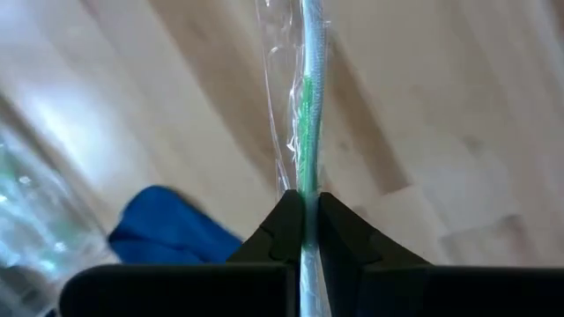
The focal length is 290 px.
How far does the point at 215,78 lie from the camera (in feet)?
0.609

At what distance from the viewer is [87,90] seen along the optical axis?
0.214 metres

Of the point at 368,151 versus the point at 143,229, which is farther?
the point at 143,229

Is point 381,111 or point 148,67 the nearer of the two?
point 381,111

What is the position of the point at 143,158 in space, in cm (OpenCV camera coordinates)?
(-11.0, -0.2, 22.2)

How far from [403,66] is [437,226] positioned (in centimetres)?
10.2

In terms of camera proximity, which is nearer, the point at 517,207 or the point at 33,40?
the point at 517,207

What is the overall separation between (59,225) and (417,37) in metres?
0.313

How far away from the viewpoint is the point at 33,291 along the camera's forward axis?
11.78 inches

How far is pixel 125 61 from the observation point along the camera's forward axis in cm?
19.8

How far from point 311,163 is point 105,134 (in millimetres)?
198

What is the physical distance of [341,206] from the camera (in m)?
0.091

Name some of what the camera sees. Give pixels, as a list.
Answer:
- green toothbrush (307, 97)

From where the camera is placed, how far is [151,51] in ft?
0.625

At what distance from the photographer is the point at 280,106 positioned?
0.592 ft

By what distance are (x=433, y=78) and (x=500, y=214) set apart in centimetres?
9.1

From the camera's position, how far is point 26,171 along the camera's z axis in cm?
24.4

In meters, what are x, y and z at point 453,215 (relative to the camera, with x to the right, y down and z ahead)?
(0.104, 0.033, 0.174)
